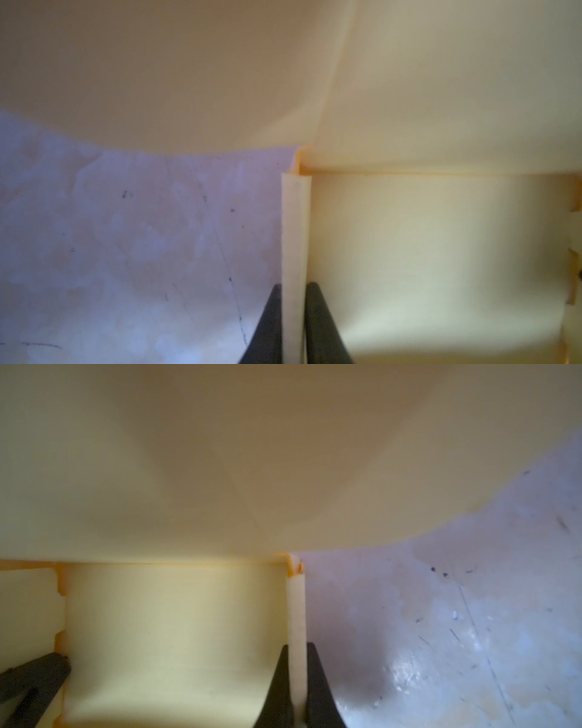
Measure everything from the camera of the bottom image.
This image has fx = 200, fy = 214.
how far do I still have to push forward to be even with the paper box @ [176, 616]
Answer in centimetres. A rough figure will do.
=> Measured along the approach axis, the fingertips are short of the paper box @ [176, 616] by 2 centimetres.
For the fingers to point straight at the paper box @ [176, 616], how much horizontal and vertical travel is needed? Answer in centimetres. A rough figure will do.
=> Relative to where the gripper currently aims, the paper box @ [176, 616] lies 6 centimetres left and 0 centimetres up.
